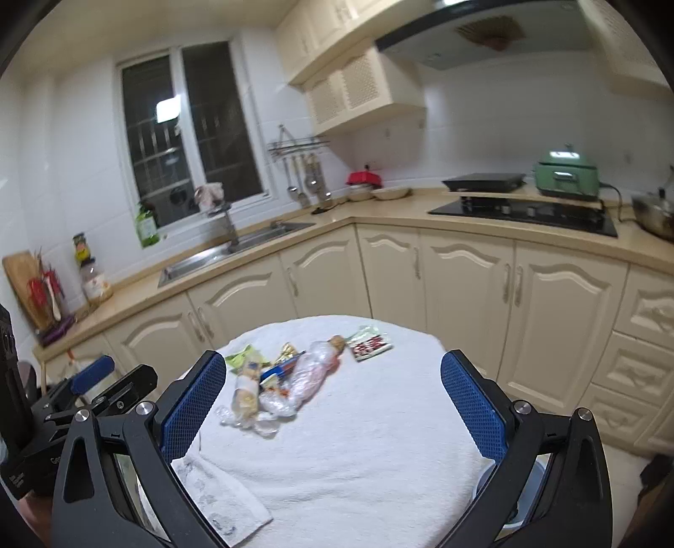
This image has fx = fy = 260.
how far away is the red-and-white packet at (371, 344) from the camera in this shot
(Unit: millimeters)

around 455 millimeters

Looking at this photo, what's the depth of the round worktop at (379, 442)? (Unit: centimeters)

around 28.0 centimeters

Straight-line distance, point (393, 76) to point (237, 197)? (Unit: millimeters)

around 1192 millimeters

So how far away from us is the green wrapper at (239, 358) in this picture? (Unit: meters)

around 0.471 meters

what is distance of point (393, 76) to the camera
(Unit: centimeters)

around 102.3 centimeters

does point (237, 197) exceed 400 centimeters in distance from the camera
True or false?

false

